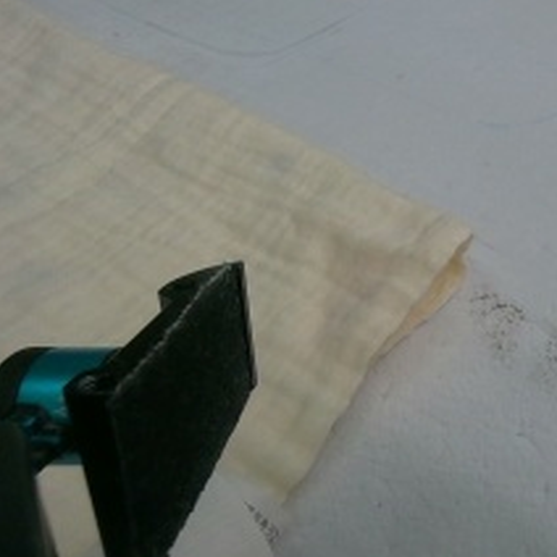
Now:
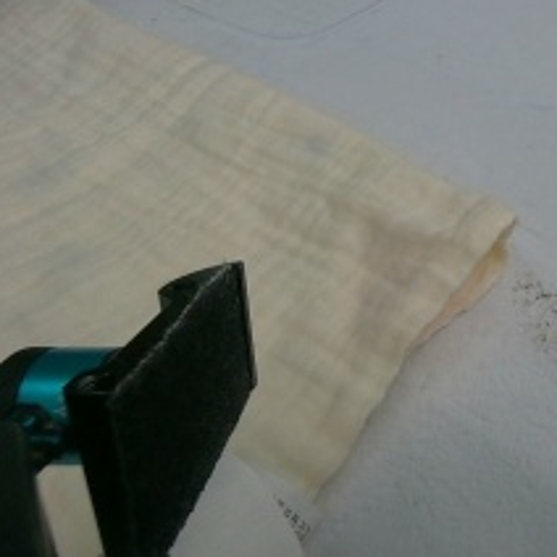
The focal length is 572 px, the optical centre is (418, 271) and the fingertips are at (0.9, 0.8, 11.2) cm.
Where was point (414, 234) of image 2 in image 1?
[376, 250]
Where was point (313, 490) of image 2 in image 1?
[282, 495]
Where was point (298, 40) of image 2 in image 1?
[261, 59]
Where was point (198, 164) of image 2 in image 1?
[164, 181]
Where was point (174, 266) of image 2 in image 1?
[142, 282]
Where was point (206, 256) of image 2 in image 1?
[173, 272]
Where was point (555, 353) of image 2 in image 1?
[510, 360]
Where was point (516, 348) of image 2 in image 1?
[473, 356]
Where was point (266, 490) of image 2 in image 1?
[237, 496]
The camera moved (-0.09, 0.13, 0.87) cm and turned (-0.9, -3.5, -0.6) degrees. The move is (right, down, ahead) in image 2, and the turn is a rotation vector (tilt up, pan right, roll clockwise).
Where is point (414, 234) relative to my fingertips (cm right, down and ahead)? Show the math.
In image 1: (376, 250)
Lens distortion: small
Without the rotation = (376, 250) rotated by (0.9, 3.5, 0.6) degrees = (411, 241)
Disparity in y = 241 - 234 = 7 px, too small to triangulate
Depth by eye ≈ 18.8 cm
Right of the camera = (x - centre x) · depth / focal length = (414 - 418) · 18.8 / 572 = -0.1 cm
Down from the camera = (y - centre y) · depth / focal length = (234 - 271) · 18.8 / 572 = -1.2 cm
From the fingertips = (right, down, depth) - fingertips = (-0.1, -1.2, 18.8) - (0.9, 0.8, 11.2) = (-1.0, -2.0, 7.6) cm
Between the fingers? no
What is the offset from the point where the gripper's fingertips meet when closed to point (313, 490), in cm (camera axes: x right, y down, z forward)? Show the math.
In image 1: (282, 495)
Lens distortion: small
Without the rotation = (282, 495) rotated by (0.9, 3.5, 0.6) degrees = (317, 481)
Disparity in y = 481 - 490 = -9 px, too small to triangulate
Depth by eye ≈ 13.1 cm
Right of the camera = (x - centre x) · depth / focal length = (313 - 418) · 13.1 / 572 = -2.4 cm
Down from the camera = (y - centre y) · depth / focal length = (490 - 271) · 13.1 / 572 = 5.0 cm
From the fingertips = (right, down, depth) - fingertips = (-2.4, 5.0, 13.1) - (0.9, 0.8, 11.2) = (-3.3, 4.2, 1.9) cm
Between the fingers? no
